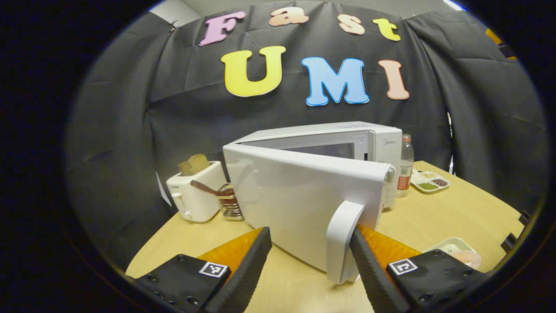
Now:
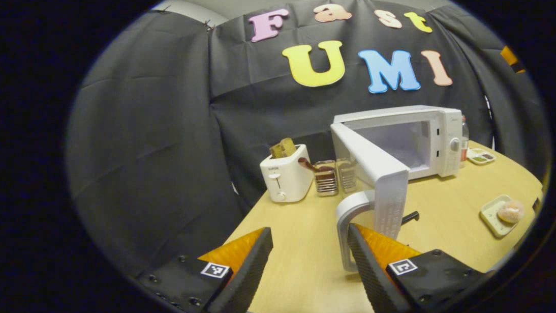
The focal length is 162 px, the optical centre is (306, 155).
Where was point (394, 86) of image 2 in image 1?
[337, 99]
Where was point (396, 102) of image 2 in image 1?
[335, 116]
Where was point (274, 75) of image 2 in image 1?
[209, 82]
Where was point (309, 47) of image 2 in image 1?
[249, 52]
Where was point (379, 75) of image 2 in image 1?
[321, 86]
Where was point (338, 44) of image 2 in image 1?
[282, 49]
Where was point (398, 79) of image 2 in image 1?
[343, 91]
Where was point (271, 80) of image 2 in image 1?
[205, 88]
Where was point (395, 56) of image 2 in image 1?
[344, 65]
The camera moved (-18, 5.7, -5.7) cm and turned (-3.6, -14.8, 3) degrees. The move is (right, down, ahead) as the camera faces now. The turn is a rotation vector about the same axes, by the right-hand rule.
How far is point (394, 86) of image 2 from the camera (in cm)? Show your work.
Match in image 1: (337, 99)
Lens distortion: too large to triangulate
Estimated depth: about 77.8 cm
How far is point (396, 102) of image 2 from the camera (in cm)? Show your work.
Match in image 1: (335, 116)
Lens distortion: too large to triangulate
Estimated depth: about 80.7 cm
